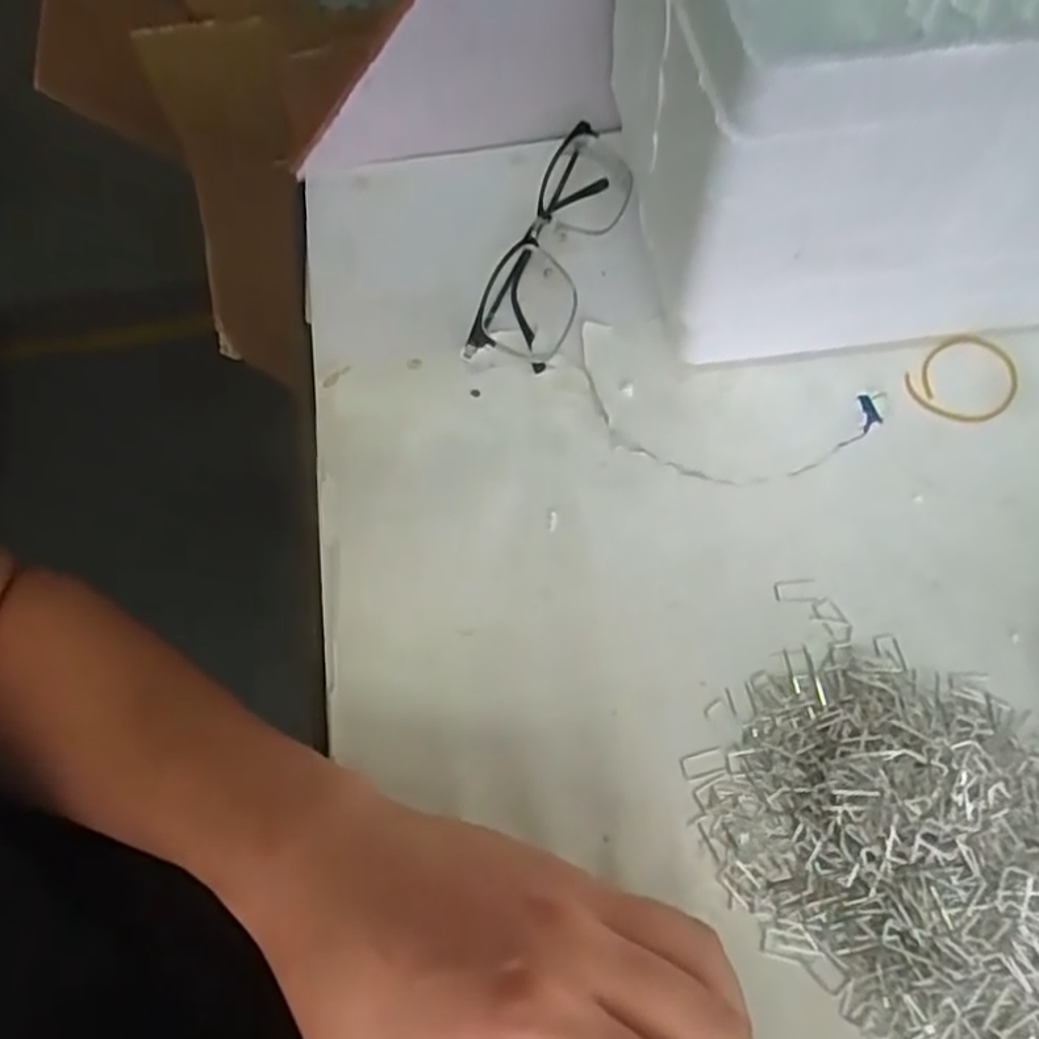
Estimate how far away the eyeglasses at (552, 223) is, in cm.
39.5
